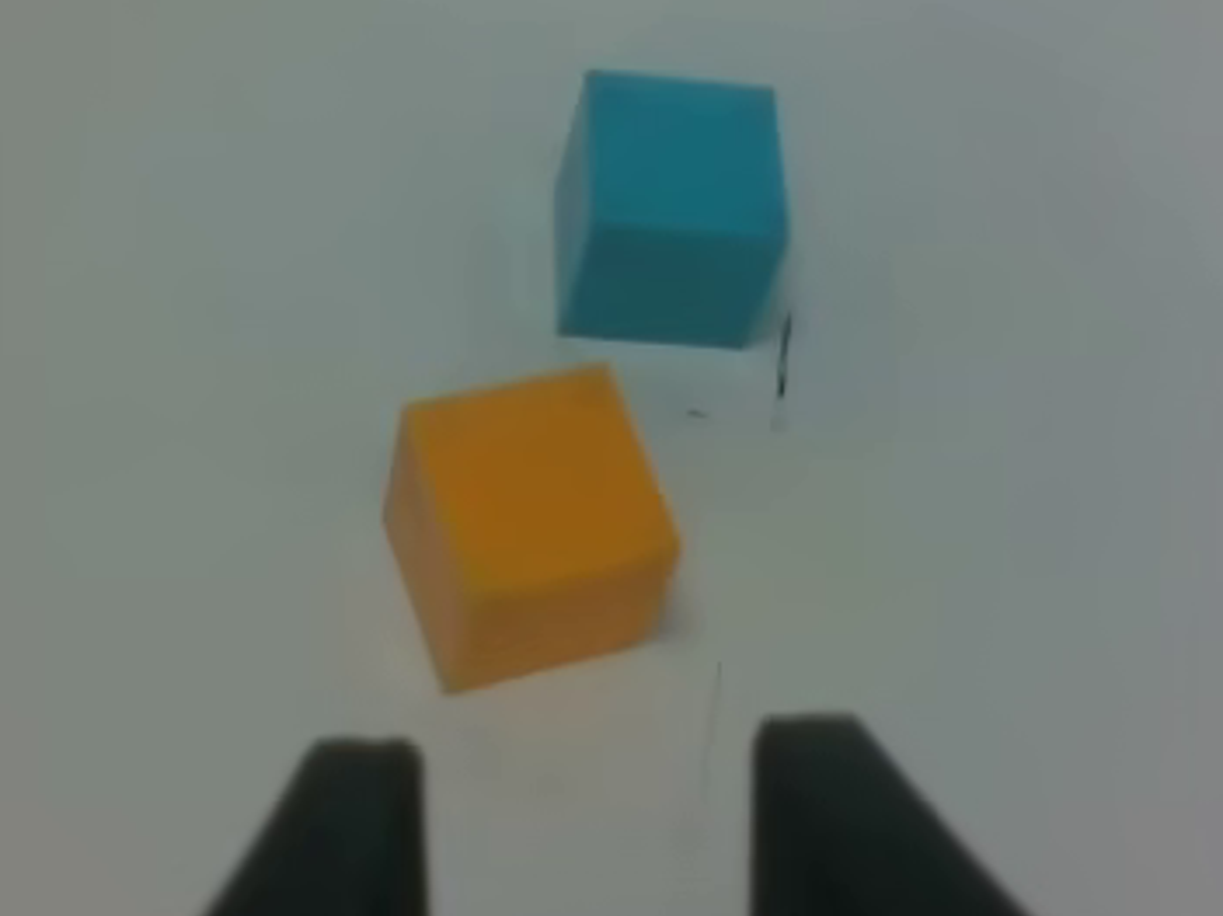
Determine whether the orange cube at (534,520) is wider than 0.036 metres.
Yes

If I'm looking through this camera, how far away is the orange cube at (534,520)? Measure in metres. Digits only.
0.37

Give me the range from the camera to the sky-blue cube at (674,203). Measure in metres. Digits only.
0.41

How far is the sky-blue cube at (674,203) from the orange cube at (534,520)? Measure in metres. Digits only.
0.08

